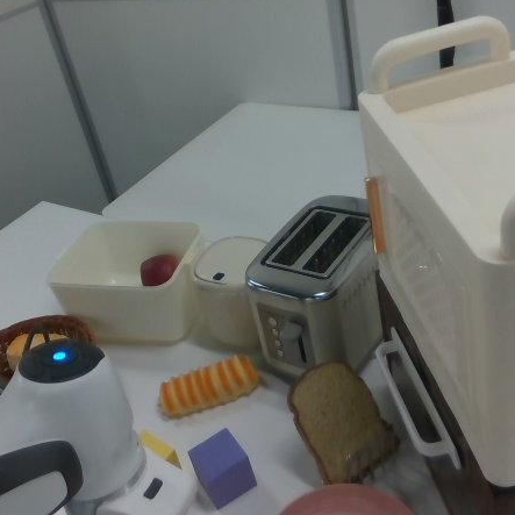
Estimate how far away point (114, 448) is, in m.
0.614
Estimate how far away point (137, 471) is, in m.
0.647
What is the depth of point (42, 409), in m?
0.573
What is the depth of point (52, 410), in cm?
57.5
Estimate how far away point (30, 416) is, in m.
0.572
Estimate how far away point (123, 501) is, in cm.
63.2
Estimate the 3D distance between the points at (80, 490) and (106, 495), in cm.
2.4
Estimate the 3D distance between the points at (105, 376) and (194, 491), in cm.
15.2
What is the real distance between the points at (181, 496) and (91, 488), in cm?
8.2
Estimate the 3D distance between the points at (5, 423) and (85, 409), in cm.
6.4
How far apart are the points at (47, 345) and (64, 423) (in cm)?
7.2
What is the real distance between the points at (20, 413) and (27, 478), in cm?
5.1
